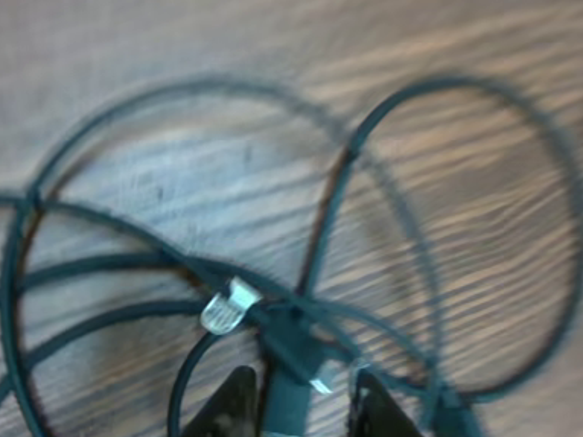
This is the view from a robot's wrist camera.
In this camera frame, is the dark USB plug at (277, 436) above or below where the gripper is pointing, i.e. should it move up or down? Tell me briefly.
Should be down.

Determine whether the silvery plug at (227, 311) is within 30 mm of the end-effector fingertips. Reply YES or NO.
NO.

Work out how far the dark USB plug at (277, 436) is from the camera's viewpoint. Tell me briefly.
142 mm, roughly.

